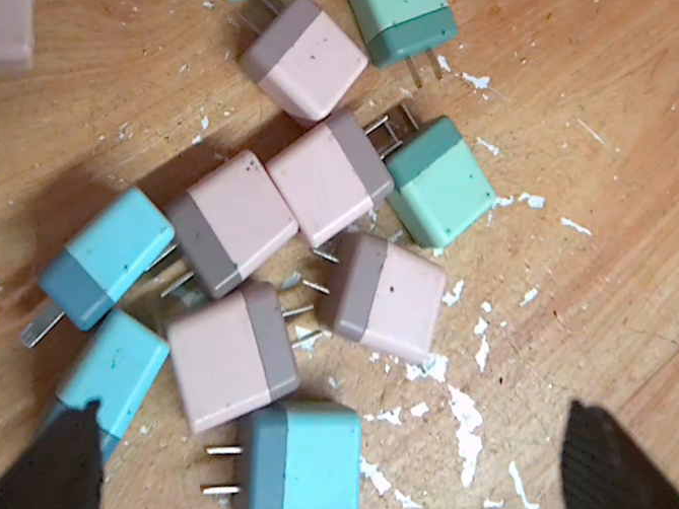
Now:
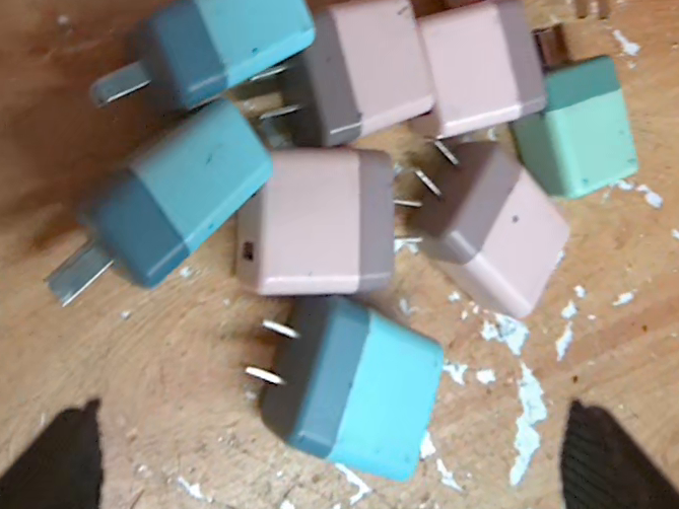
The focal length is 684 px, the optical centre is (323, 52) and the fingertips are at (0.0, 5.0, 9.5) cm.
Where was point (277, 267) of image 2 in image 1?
[200, 410]
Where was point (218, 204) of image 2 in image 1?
[131, 390]
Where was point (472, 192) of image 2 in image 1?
[349, 281]
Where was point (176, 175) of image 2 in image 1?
[92, 386]
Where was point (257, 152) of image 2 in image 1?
[150, 340]
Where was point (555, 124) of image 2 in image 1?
[410, 195]
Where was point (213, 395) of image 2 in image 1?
out of view
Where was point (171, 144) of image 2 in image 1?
[81, 364]
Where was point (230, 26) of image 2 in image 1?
[101, 258]
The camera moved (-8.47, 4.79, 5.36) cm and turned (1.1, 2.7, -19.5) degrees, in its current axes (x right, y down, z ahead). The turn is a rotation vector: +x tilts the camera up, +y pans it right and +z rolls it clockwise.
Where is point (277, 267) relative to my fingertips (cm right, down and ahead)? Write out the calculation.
In image 1: (200, 410)
Lens distortion: small
With the camera's turn undone = (200, 410) rotated by (-1.1, -2.7, 19.5) degrees = (48, 363)
Disparity in x = 48 - 277 = -229 px
Pixels from centre = 48 - 323 = -275 px
Depth = (focal length × move right - pixels from centre × move ahead) / disparity = (684 × (-8.47) - (-275) × 5.36) / (-229) = (-5793.48 - (-1474)) / (-229) = -4319.48 / (-229) = 18.9 cm
Right of the camera ≈ -1.3 cm
Down from the camera ≈ 5.6 cm
Offset = (right, down, depth) - fingertips = (-1.3, 5.6, 18.9) - (0.0, 5.0, 9.5) = (-1.3, 0.6, 9.4) cm
Would the fingertips close on that exact spot? no
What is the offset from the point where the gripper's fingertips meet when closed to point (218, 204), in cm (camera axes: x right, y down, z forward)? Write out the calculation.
In image 1: (131, 390)
Lens distortion: small
With the camera's turn undone = (131, 390) rotated by (-1.1, -2.7, 19.5) degrees = (-13, 321)
Disparity in x = -13 - 218 = -231 px
Pixels from centre = -13 - 323 = -336 px
Depth = (focal length × move right - pixels from centre × move ahead) / disparity = (684 × (-8.47) - (-336) × 5.36) / (-231) = (-5793.48 - (-1800.96)) / (-231) = -3992.52 / (-231) = 17.3 cm
Right of the camera ≈ -2.7 cm
Down from the camera ≈ 3.6 cm
Offset = (right, down, depth) - fingertips = (-2.7, 3.6, 17.3) - (0.0, 5.0, 9.5) = (-2.7, -1.4, 7.8) cm
Would the fingertips close on that exact spot? no
